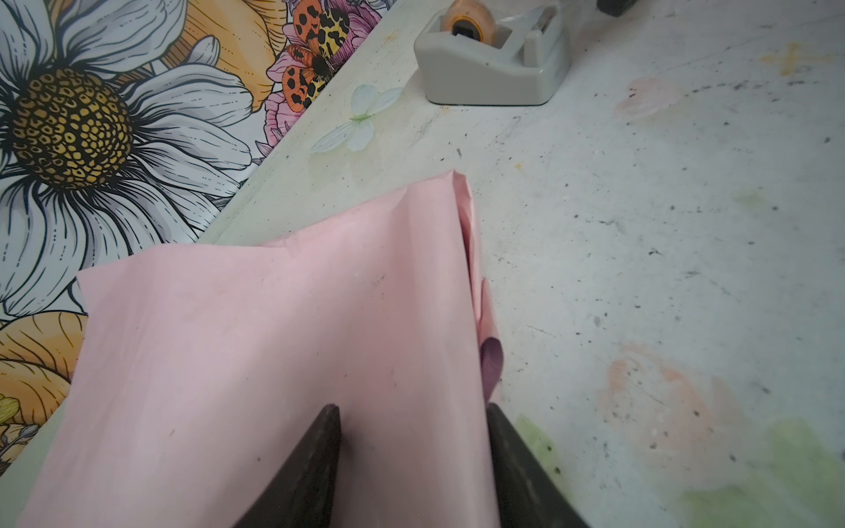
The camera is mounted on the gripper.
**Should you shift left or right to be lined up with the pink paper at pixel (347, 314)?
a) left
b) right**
a

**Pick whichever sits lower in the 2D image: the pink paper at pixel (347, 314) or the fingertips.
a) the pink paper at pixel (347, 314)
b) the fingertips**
b

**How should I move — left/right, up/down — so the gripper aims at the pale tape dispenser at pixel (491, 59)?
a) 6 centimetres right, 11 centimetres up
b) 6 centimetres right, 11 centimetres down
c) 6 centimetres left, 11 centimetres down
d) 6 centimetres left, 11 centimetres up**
a

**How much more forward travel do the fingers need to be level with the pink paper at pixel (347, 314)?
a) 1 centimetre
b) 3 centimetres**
b

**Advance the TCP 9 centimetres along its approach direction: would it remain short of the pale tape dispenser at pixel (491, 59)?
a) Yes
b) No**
a

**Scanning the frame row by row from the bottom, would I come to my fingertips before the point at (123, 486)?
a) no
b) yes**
a

